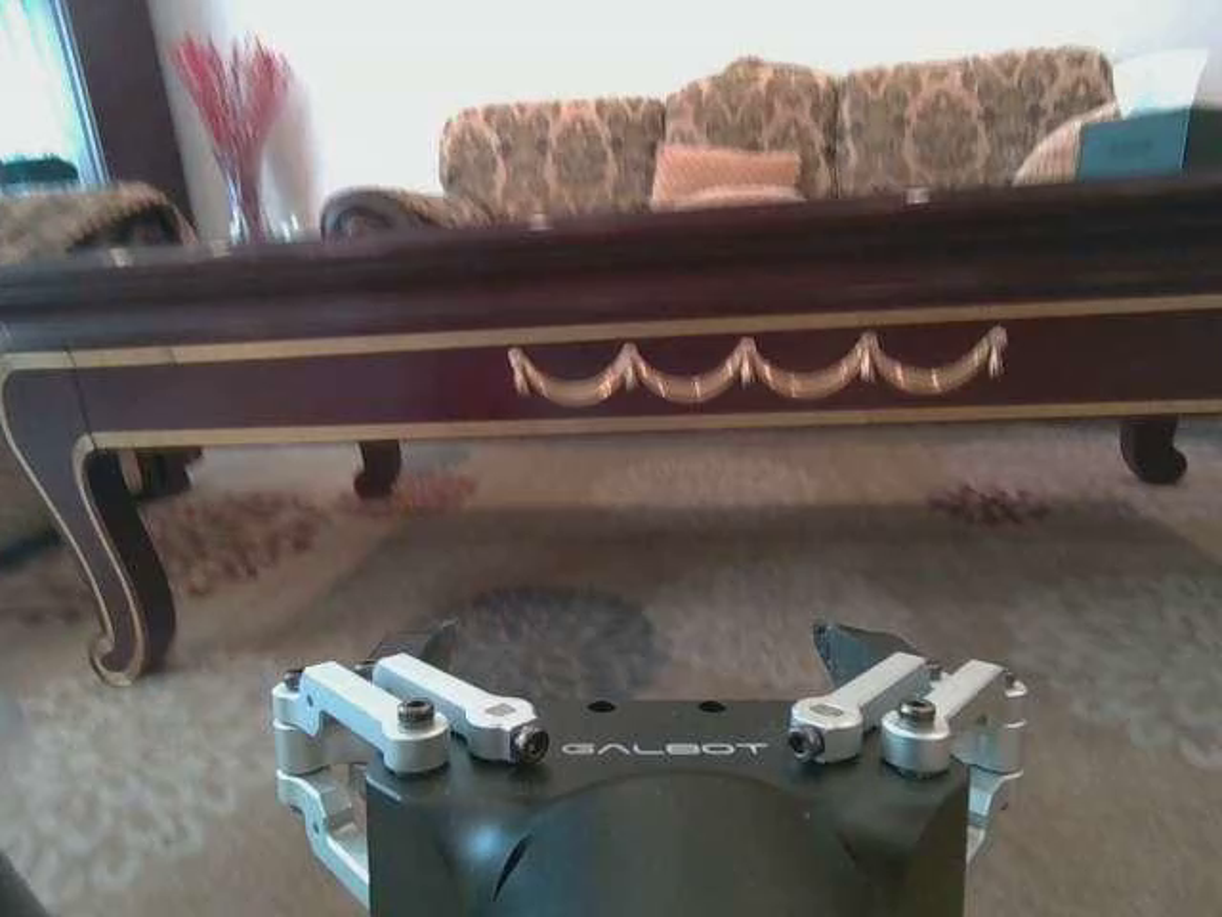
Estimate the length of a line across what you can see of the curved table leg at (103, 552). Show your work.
Physical size ≈ 37.9 cm
Edge pixels: (35, 372), (147, 668)
Size in the image = √((147 − 35)² + (668 − 372)²) = 316 px
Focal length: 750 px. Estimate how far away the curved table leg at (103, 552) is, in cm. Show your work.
Depth = focal length × physical size / size in the image = 750 × 37.9 / 316 = 90.0 cm
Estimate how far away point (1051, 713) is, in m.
0.76
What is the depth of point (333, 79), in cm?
278.3
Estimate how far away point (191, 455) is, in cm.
173.9
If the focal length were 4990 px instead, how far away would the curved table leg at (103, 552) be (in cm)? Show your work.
Depth = focal length × physical size / size in the image = 4990 × 37.9 / 316 = 598.5 cm
